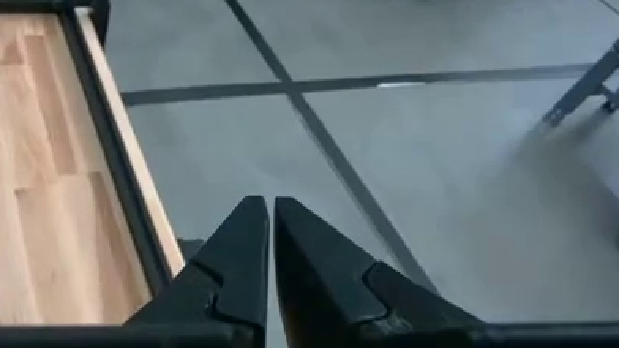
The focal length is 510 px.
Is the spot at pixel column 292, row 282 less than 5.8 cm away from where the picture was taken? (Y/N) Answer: N.
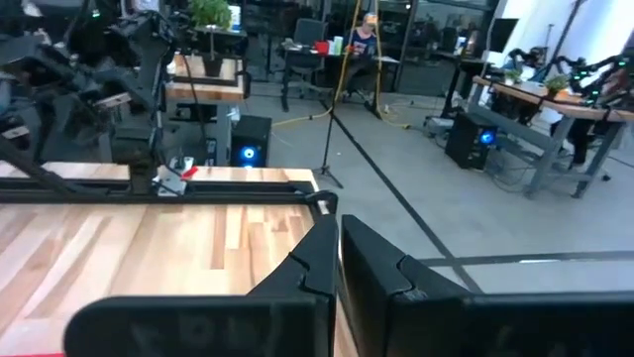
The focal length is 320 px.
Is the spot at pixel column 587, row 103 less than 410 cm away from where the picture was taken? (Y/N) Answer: Y.
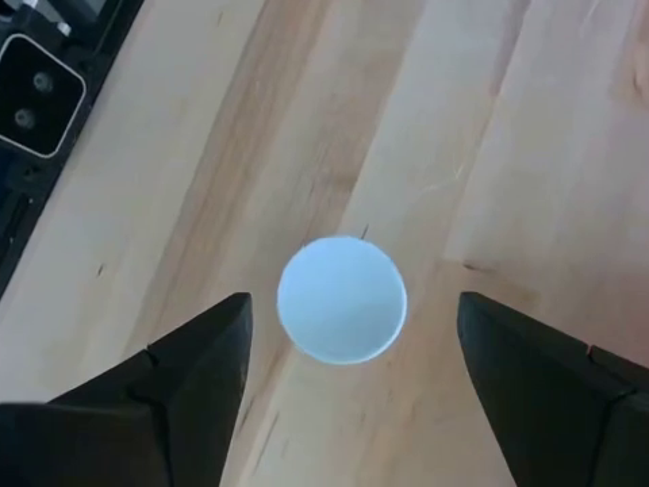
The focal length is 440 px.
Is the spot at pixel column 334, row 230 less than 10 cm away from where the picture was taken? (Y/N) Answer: N.
